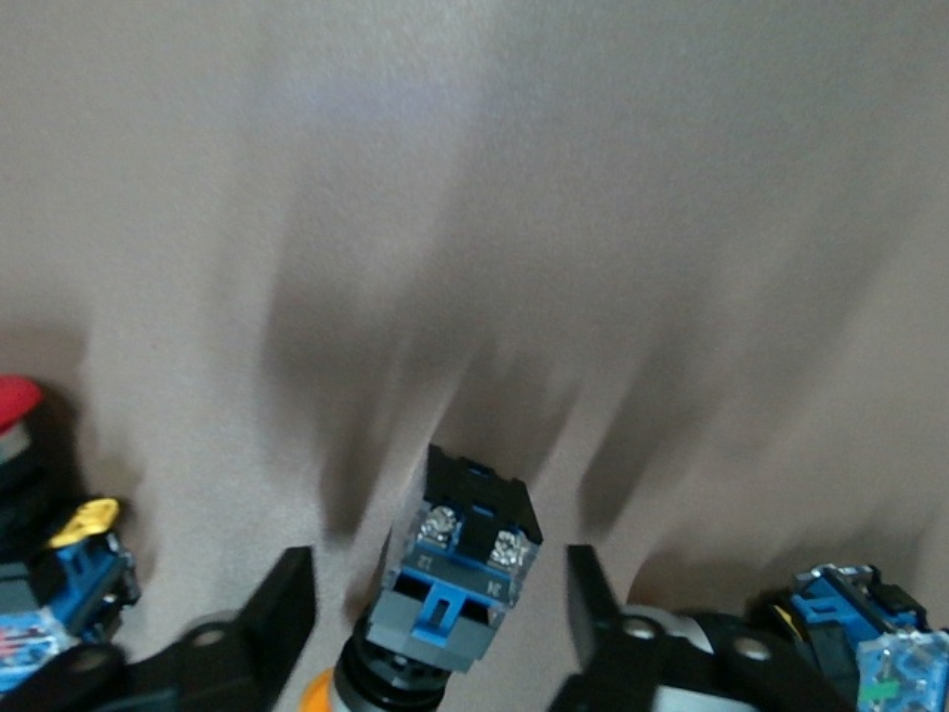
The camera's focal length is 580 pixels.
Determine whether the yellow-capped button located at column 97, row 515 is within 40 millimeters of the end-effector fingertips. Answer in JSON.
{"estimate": false}

